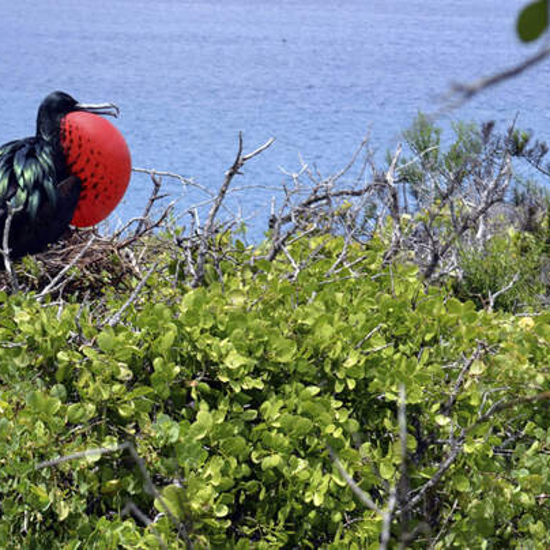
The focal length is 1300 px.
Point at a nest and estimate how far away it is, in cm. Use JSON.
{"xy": [57, 271], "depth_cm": 292.9}
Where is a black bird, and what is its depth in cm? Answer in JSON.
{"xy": [12, 187], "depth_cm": 292.3}
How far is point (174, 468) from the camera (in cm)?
213.3
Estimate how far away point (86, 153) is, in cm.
304.0
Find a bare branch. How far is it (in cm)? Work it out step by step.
Location: (7, 249)
Opposite edges: (8, 202), (14, 292)
Apparent size = sqrt((14 - 8)^2 + (292 - 202)^2) = 90 px
Actual size: about 17.7 cm
Depth = focal length * actual size / apparent size = 1300 * 17.7 / 90 = 255.7 cm
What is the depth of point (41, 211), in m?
2.926
